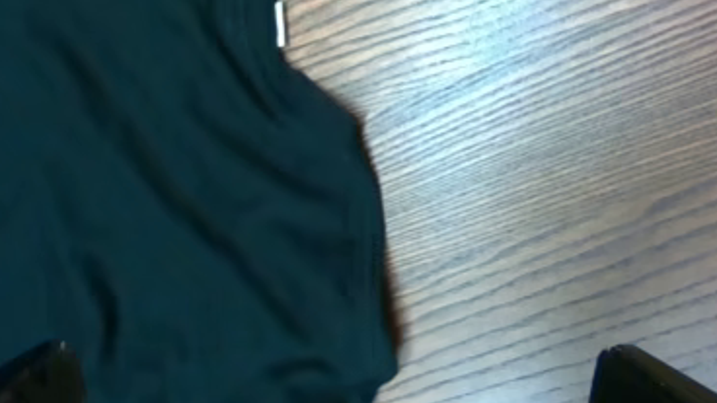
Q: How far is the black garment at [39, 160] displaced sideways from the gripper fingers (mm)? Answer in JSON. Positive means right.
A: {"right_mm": -204}
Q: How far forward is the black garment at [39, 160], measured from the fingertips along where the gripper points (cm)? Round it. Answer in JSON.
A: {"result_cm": 31}
